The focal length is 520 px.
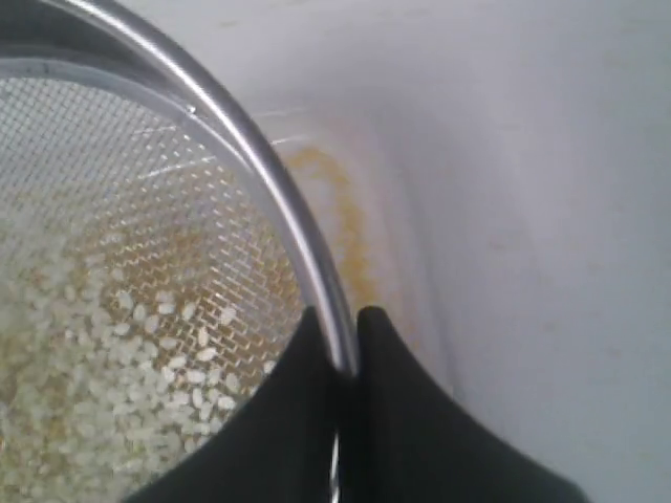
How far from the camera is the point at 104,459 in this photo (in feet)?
0.46

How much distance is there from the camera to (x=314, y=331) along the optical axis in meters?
0.10

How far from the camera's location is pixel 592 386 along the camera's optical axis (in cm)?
16.1

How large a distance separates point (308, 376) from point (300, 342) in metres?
0.01

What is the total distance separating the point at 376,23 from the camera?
18.6 centimetres

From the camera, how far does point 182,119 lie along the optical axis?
0.14m

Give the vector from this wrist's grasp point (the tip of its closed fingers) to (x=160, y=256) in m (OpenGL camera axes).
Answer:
(-0.048, 0.024, -0.025)

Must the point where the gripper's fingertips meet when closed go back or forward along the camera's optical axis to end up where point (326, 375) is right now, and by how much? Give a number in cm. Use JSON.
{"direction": "back", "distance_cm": 2.7}

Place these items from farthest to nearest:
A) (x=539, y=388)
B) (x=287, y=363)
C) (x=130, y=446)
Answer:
1. (x=539, y=388)
2. (x=130, y=446)
3. (x=287, y=363)

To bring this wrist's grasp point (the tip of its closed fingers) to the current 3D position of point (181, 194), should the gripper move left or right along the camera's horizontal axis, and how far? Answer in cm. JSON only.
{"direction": "left", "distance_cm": 4.2}

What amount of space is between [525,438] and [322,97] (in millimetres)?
131

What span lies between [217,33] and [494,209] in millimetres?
120

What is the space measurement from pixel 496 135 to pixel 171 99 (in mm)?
105

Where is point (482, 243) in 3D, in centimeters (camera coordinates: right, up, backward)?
(4.9, -0.6, -17.2)

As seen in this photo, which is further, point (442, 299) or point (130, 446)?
point (442, 299)

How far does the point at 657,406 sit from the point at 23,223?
0.19 metres

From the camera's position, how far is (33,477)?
0.459ft

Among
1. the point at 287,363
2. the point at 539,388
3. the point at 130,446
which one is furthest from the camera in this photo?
the point at 539,388

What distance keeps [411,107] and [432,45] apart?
0.076 ft

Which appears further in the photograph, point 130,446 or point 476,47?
point 476,47

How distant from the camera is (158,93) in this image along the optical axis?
13.5cm

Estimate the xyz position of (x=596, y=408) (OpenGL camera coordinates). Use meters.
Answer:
(0.080, -0.056, -0.160)

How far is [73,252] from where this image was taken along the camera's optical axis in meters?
0.15

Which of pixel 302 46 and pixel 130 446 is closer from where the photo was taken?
pixel 130 446

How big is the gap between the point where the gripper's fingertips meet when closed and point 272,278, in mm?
30

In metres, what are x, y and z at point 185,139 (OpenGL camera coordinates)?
(-0.040, 0.024, -0.141)

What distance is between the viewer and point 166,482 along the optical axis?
6.2 centimetres
